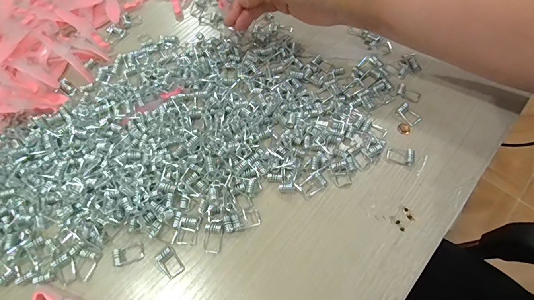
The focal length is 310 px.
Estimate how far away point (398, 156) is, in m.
0.27
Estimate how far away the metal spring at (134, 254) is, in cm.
25.1
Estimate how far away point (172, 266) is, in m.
0.24
